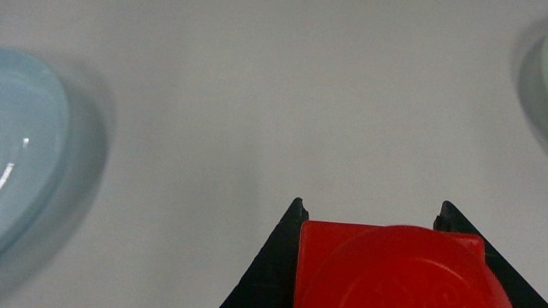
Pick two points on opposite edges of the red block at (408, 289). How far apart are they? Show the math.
True span ≈ 3.3 cm
Edges: (294, 289), (503, 289)
Apparent span = 503 − 294 = 209 px
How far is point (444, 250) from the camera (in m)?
0.063
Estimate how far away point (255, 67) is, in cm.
30.9
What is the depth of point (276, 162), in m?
0.263
